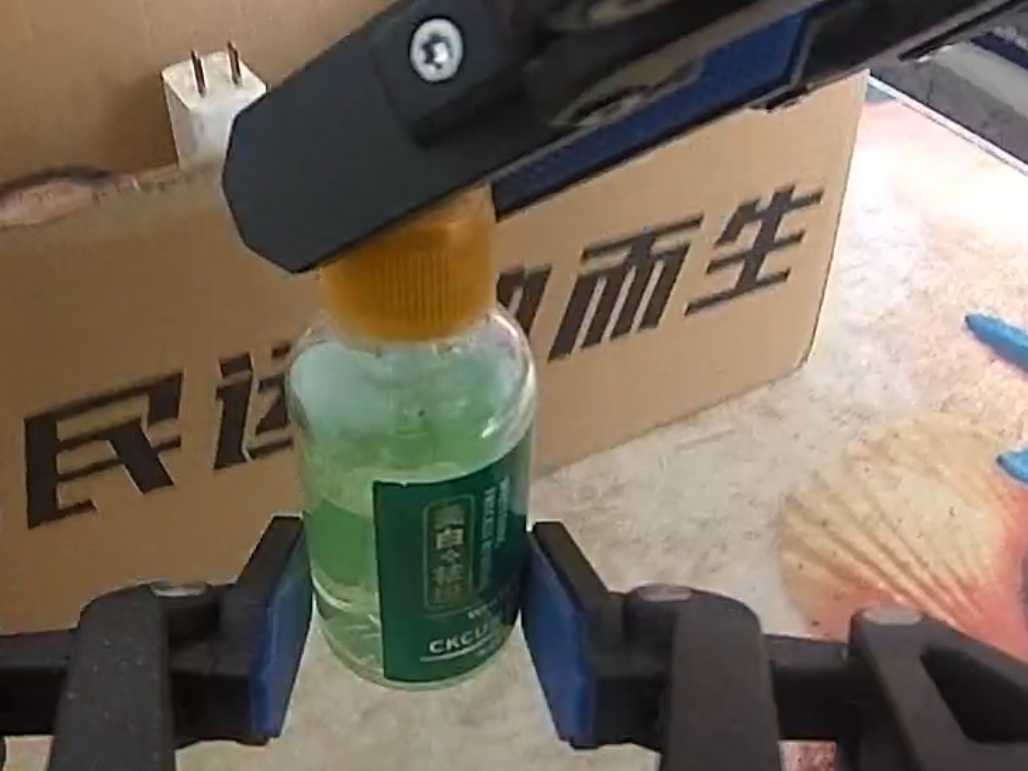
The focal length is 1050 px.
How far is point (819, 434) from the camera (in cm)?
26.7
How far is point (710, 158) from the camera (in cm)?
21.9
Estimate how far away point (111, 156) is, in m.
0.386
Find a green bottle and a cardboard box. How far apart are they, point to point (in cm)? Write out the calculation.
Green bottle: at (409, 381), depth ≈ 11.2 cm
Cardboard box: at (42, 414), depth ≈ 18.8 cm
Difference in the image plane ≈ 7.0 cm
Depth difference = 18.8 − 11.2 = 7.6 cm
Total distance = √(difference in the image plane² + depth difference²) = √(7.0² + 7.6²) = 10.3 cm
